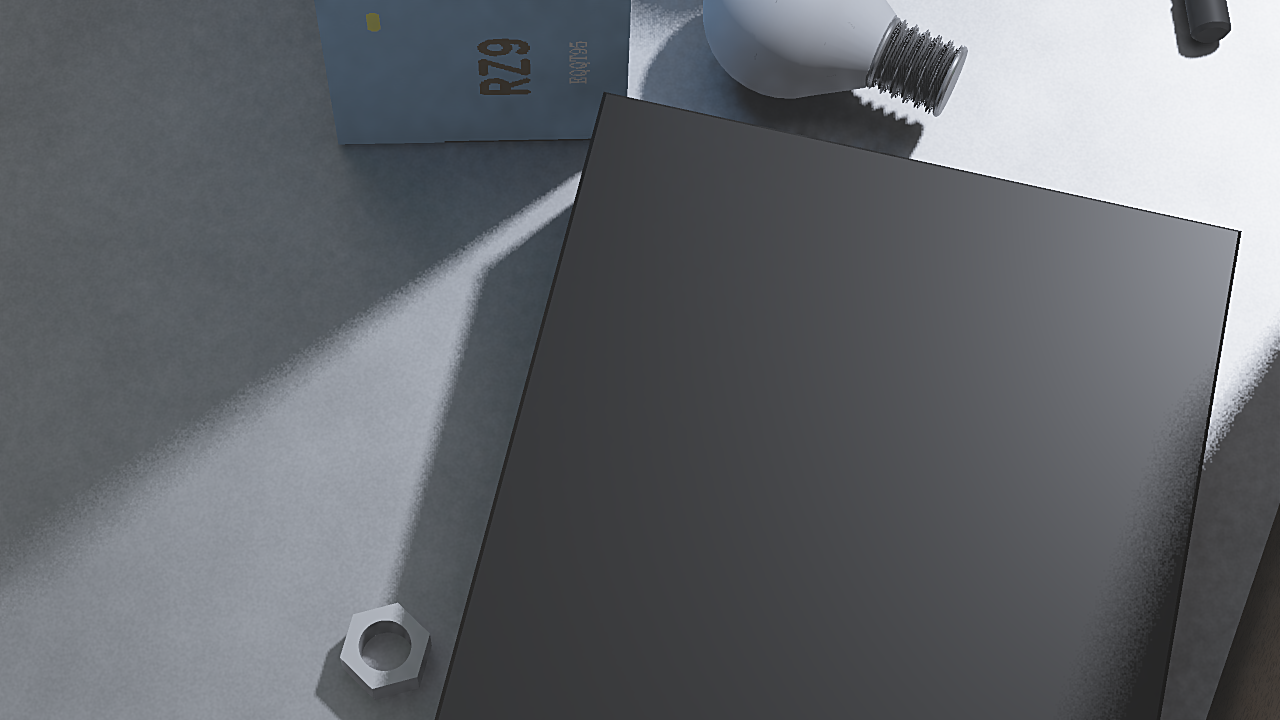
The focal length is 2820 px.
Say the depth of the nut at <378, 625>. 22.3 inches, roughly.
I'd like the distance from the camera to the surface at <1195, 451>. Close to 21.5 inches.
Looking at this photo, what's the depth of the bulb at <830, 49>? Maybe 23.4 inches.
